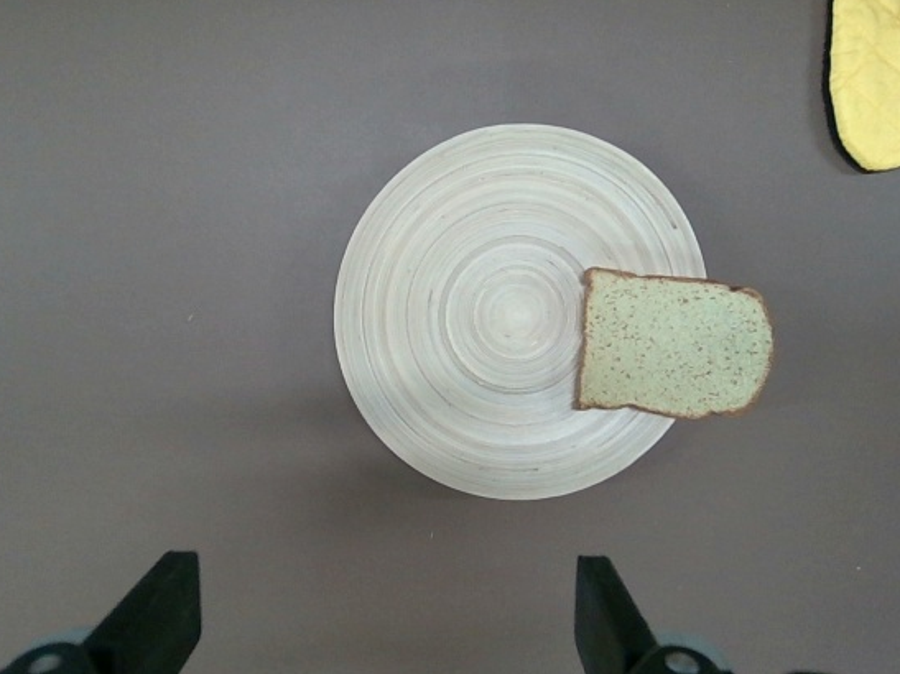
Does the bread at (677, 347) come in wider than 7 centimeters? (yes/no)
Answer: yes
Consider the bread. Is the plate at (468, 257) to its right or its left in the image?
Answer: left
